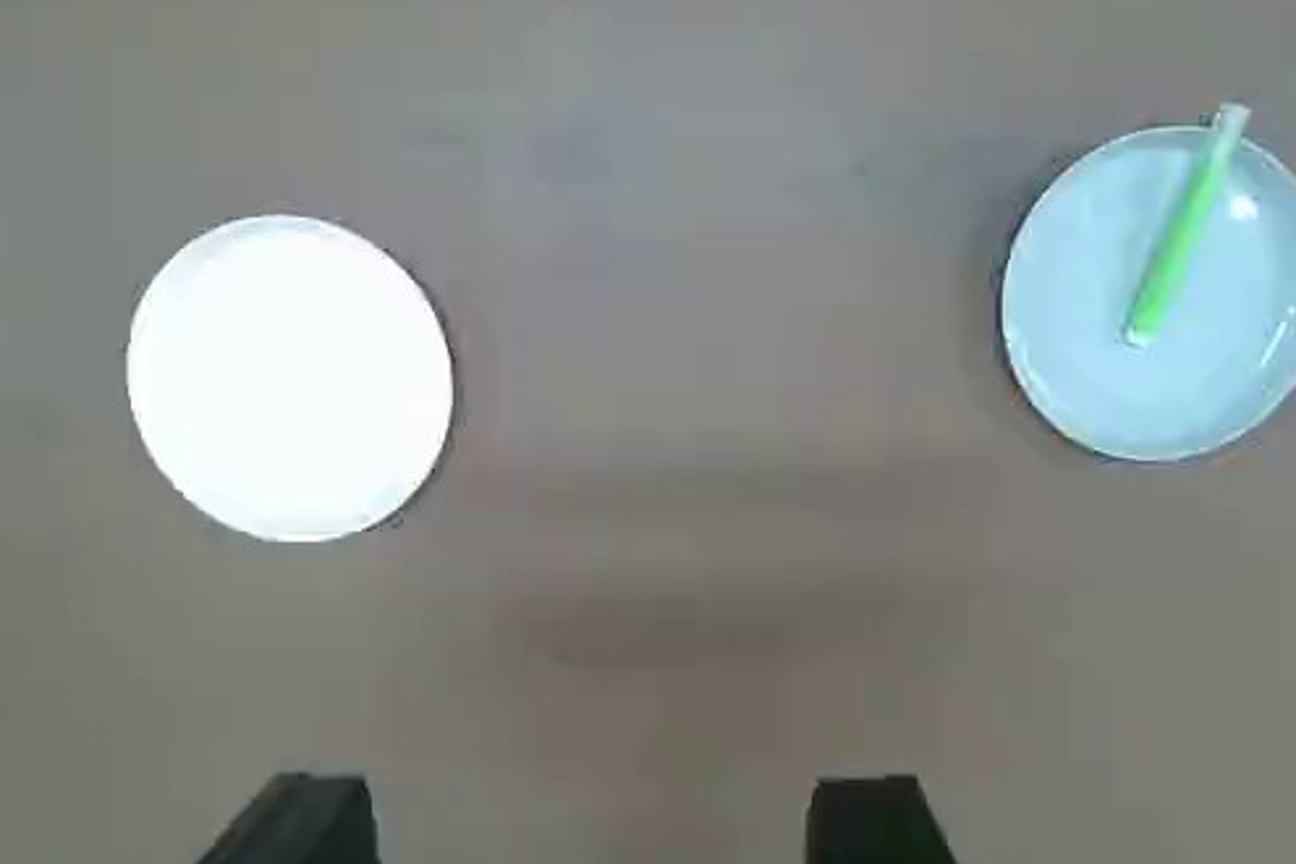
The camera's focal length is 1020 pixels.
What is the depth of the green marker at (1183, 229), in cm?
52.2
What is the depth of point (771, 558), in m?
0.607
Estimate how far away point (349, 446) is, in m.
0.588
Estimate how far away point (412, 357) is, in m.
0.578
